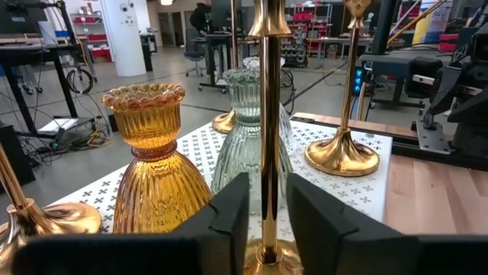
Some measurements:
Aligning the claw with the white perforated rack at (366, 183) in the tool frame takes 8.7 centimeters right and 4.6 centimeters down.
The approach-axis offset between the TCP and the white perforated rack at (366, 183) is 7.9 centimeters.
